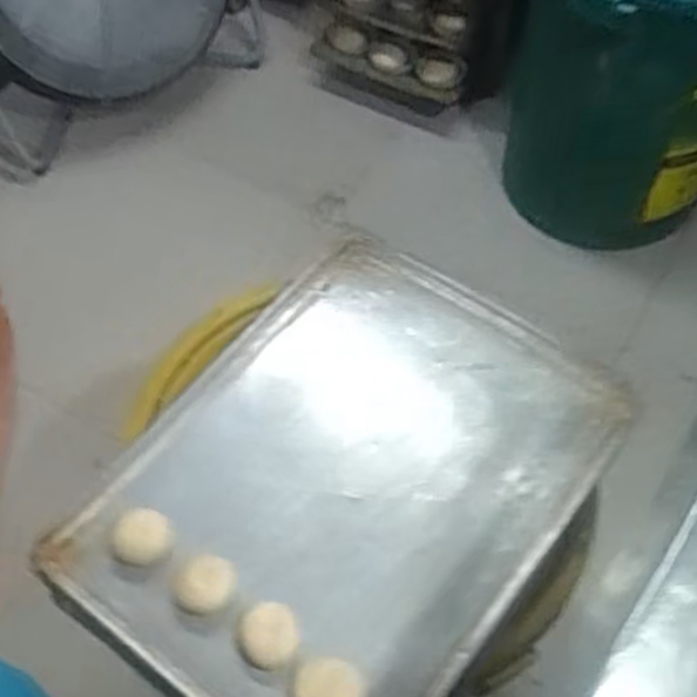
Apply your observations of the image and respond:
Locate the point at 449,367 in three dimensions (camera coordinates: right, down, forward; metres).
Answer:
(0.094, 0.019, 0.830)

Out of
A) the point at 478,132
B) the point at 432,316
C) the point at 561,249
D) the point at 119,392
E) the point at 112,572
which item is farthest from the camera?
the point at 478,132

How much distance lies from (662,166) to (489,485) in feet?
2.963

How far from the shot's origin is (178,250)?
1.758 metres

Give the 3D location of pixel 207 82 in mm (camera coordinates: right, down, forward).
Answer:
(-265, -493, 1665)

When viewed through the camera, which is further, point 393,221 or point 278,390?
point 393,221

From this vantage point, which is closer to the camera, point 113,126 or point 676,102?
point 676,102

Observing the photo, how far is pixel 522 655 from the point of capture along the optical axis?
2.354ft

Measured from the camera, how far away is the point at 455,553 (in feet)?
2.402

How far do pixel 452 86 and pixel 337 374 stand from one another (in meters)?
1.082

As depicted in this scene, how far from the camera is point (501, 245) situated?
1615mm

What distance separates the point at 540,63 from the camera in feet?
4.728

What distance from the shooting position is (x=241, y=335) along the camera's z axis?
863 mm

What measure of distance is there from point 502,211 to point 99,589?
111.1cm

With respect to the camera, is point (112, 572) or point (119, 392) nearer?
point (112, 572)

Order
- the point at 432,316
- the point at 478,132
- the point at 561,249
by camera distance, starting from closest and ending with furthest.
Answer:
1. the point at 432,316
2. the point at 561,249
3. the point at 478,132

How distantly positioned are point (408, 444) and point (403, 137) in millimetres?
1014

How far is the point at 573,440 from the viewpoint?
787mm

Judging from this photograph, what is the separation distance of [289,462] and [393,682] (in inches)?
7.95

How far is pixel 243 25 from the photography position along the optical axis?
1.811 m

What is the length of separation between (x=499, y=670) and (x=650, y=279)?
981 mm

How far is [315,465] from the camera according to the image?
2.519 feet

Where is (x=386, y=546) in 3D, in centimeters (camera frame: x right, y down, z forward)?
(3.2, 16.7, 73.7)
